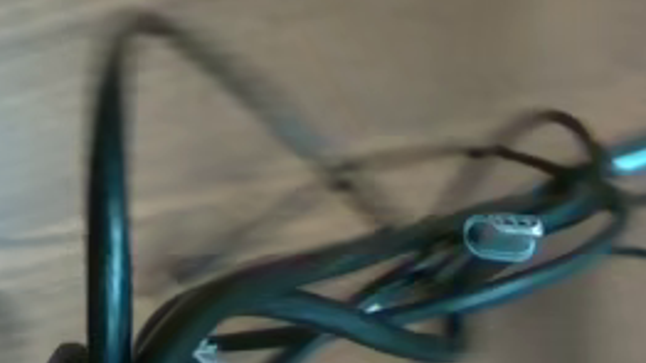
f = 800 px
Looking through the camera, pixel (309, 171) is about 46.4 centimetres away.
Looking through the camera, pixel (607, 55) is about 71.9 centimetres away.
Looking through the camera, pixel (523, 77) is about 62.8 centimetres away.
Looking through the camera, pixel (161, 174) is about 39.5 centimetres away.
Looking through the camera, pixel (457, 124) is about 56.5 centimetres away.
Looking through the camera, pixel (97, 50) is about 38.0 centimetres away.
